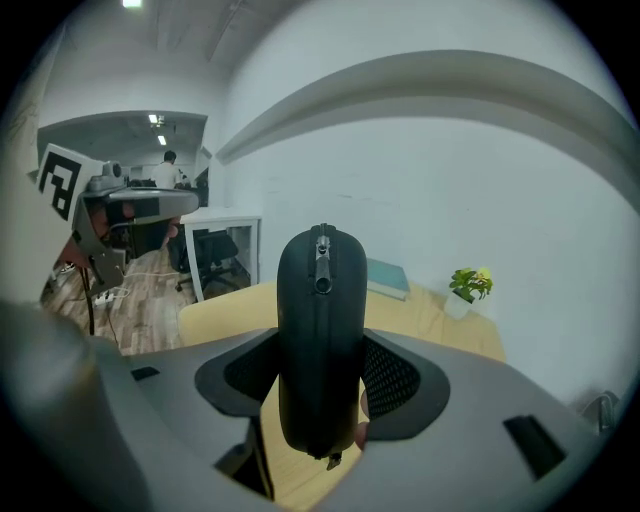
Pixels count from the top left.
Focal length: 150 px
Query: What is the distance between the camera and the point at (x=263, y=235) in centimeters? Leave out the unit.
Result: 127.7
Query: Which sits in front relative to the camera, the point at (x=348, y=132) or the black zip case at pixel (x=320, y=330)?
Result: black zip case at pixel (x=320, y=330)
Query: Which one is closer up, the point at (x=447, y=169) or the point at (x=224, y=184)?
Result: point at (x=447, y=169)
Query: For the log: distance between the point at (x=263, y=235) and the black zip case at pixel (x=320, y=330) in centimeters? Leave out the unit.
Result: 130.5
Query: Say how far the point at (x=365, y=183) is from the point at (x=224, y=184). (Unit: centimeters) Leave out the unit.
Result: 233.3
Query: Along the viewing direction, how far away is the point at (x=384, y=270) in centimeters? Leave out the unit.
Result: 47.5
